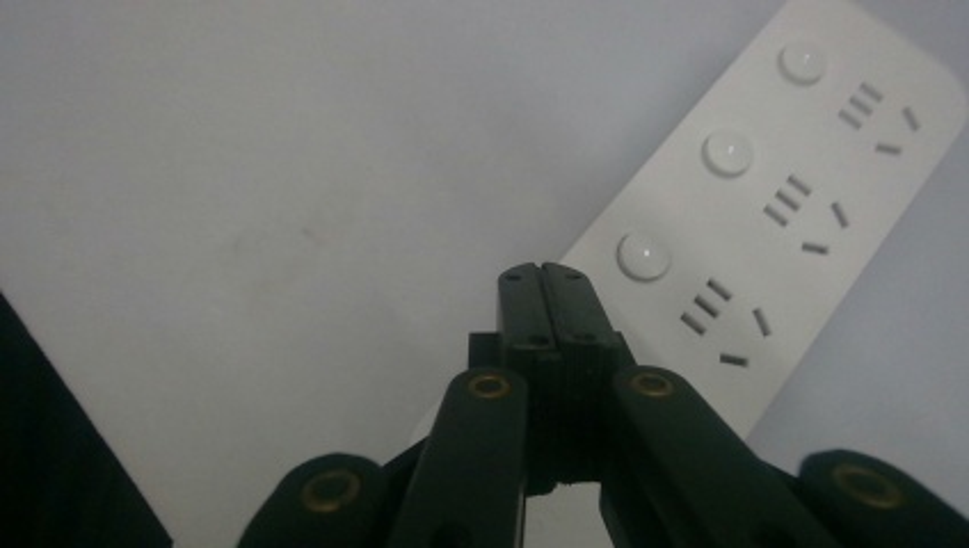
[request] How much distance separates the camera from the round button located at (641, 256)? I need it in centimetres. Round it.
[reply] Its depth is about 14 centimetres.
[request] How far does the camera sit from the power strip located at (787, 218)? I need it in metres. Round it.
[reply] It's 0.14 metres away.
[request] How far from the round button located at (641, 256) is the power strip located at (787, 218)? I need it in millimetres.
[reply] My estimate is 46 millimetres.
